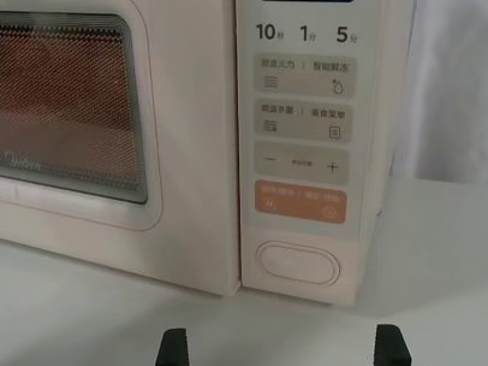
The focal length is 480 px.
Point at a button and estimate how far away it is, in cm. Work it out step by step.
Position in the image: (287, 261)
Edges: (256, 255), (339, 269)
Size in the image = sqrt((339 - 256)^2 + (269 - 255)^2) = 84 px
Real size: about 5.7 cm
Depth = focal length * real size / size in the image = 480 * 5.7 / 84 = 32.6 cm
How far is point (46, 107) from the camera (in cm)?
33.7
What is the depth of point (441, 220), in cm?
45.4
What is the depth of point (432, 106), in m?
0.585
